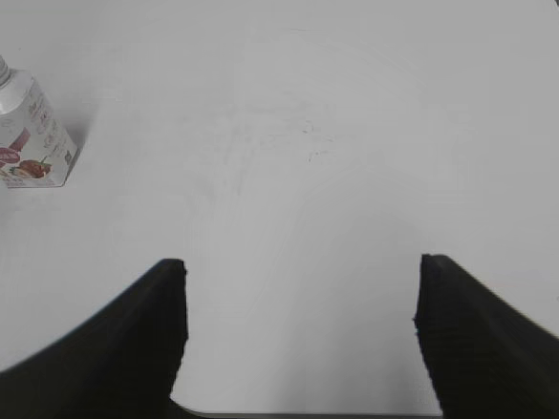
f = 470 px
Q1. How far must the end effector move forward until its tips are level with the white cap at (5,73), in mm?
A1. 289 mm

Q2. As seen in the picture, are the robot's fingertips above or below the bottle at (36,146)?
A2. Below

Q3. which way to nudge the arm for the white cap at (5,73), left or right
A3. Left

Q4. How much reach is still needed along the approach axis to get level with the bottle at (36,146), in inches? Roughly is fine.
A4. 12 in

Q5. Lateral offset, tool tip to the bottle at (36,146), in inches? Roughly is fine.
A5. Left by 9 in

